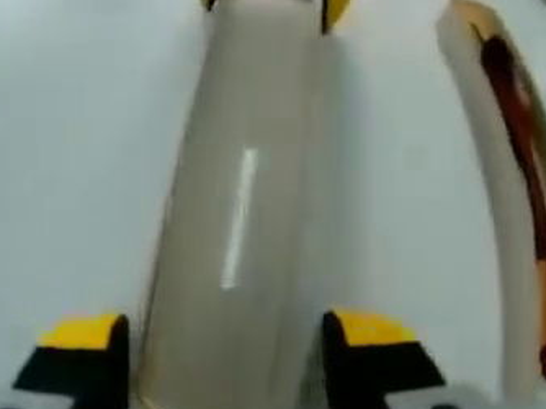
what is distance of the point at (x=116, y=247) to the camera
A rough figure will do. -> About 13 cm.
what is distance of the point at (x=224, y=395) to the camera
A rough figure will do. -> About 12 cm.
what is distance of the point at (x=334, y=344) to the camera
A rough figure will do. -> About 10 cm.
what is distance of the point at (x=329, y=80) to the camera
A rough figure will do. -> About 16 cm.
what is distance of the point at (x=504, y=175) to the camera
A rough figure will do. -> About 14 cm.
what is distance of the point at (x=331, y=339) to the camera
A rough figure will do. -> About 10 cm.
